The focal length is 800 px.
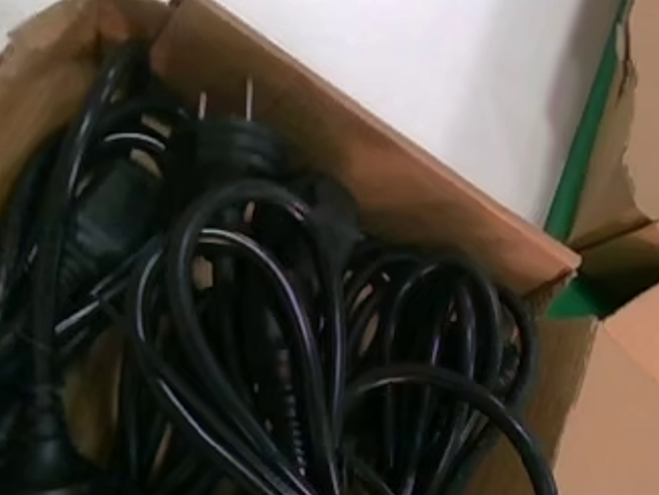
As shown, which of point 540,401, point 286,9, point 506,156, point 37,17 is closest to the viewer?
point 37,17

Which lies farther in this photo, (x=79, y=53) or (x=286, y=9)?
(x=286, y=9)

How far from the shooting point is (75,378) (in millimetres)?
251

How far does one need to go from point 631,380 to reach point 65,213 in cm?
22.6

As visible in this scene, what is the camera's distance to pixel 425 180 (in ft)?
0.93

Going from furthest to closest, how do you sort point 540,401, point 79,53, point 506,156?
point 506,156 → point 540,401 → point 79,53

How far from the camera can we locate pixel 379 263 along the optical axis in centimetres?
29.5

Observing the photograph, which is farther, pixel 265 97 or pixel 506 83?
pixel 506 83

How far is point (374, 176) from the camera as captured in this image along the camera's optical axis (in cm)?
28.7

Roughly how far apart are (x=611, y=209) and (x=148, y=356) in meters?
0.21

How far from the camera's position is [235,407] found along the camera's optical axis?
0.669ft

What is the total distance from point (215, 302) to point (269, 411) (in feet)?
0.12

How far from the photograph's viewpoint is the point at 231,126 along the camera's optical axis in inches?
9.91

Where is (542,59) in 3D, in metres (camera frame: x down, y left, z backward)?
(-0.096, -0.109, -0.404)

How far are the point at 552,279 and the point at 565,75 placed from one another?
146 millimetres

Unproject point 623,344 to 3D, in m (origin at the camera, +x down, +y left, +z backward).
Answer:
(0.040, -0.121, -0.315)

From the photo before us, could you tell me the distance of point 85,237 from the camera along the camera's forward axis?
242 mm

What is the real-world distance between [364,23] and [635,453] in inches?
8.62

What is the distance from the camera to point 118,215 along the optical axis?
0.25m

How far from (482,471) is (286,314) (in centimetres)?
11.6

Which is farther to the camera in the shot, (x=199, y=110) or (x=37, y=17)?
(x=199, y=110)

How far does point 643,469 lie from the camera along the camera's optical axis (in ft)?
1.03

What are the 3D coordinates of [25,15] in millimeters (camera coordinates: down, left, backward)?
(-81, 105, -289)
